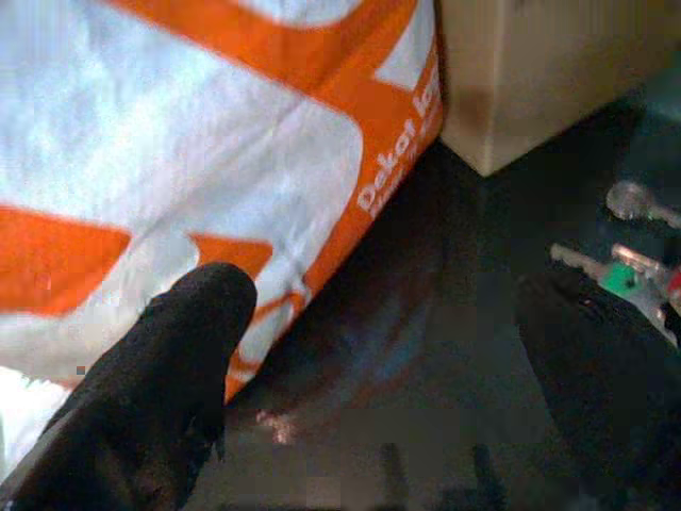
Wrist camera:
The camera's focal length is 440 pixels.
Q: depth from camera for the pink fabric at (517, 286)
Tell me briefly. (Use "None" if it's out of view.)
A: None
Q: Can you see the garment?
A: no
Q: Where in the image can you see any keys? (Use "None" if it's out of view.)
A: (630, 273)
